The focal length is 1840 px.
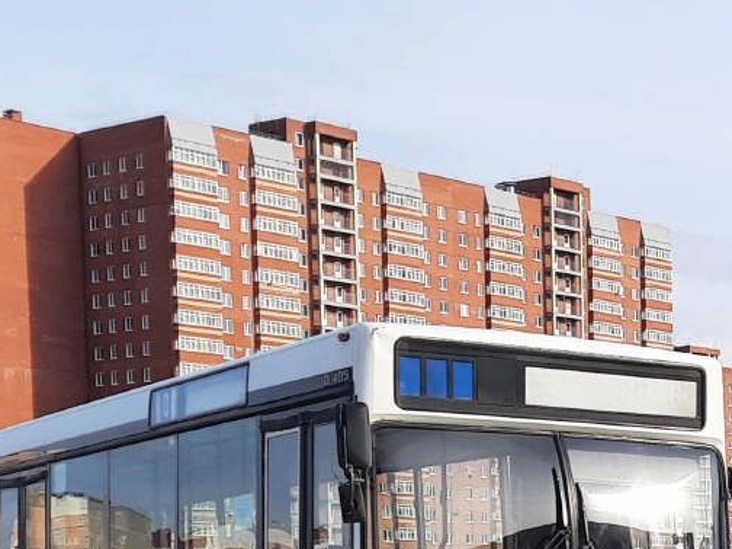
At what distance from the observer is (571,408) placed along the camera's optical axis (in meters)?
12.9

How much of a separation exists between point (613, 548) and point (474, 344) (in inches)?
67.4

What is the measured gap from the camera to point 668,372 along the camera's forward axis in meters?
13.4

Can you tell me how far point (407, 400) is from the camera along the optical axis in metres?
12.4

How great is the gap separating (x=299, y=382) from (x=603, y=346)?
2.19 meters

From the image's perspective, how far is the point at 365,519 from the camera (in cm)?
1203

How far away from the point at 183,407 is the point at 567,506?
381 cm

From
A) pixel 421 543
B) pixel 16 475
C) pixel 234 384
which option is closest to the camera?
pixel 421 543

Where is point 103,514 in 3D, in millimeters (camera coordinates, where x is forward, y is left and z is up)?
(16324, 2306, -2121)

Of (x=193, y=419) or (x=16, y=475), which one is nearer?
(x=193, y=419)

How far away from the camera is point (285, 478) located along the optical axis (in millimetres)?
13223

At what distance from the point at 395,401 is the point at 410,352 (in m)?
0.38

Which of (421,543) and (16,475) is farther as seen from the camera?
(16,475)

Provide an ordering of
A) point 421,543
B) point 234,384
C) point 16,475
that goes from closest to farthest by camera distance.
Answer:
point 421,543 < point 234,384 < point 16,475

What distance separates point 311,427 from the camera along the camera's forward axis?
42.5 feet

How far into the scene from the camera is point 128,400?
1604 centimetres

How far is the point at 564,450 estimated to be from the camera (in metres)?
12.6

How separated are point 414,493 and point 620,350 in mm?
2134

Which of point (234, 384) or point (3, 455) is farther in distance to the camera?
point (3, 455)

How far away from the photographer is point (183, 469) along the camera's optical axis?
14.8 m

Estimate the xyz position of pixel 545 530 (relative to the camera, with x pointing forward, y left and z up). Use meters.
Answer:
(12.37, -1.21, -1.74)

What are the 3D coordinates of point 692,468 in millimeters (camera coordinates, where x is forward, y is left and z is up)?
(13126, -2348, -1396)

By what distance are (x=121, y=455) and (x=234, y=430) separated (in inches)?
85.8
